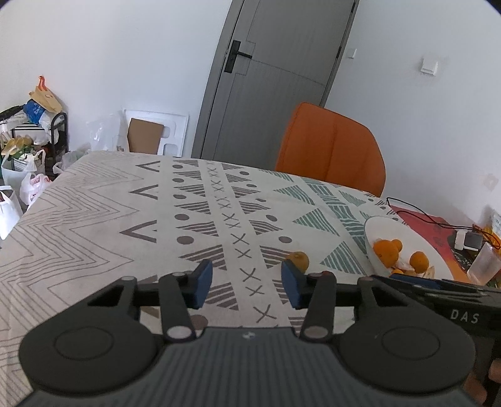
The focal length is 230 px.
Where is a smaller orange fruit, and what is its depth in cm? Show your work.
Position in the image: (300, 256)
Opposite edges: (291, 252), (308, 266)
Apparent size = √((308 - 291)² + (266 - 252)²) = 22 px
Real size ≈ 2.5 cm
Distance = focal length × real size / apparent size = 230 × 2.5 / 22 = 26.1 cm
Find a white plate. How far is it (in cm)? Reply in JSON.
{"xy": [378, 226], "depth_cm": 35.3}
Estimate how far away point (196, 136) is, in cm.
156.0
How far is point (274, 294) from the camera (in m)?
0.22
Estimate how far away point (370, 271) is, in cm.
29.1
